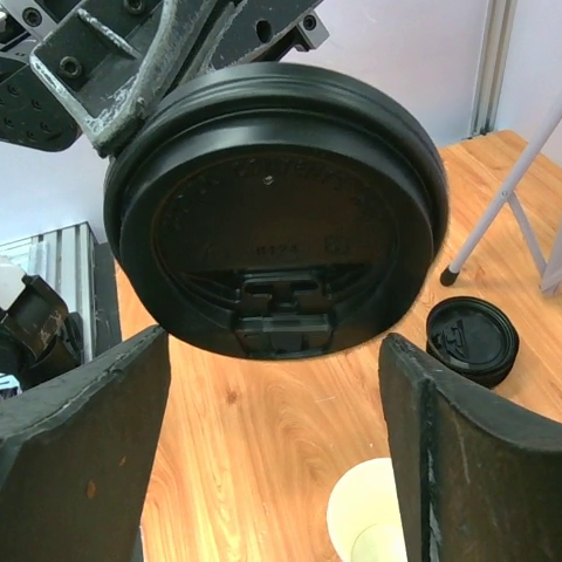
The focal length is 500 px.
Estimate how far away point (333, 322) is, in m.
0.138
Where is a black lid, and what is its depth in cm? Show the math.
Position in the image: (472, 336)
Edge pixels: (428, 315), (515, 358)
Apparent size = sqrt((515 - 428)^2 + (358 - 315)^2) = 97 px
Actual size ≈ 9.7 cm
Distance = focal length * actual size / apparent size = 500 * 9.7 / 97 = 50.0 cm
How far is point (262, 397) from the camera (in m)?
0.562
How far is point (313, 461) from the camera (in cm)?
50.3
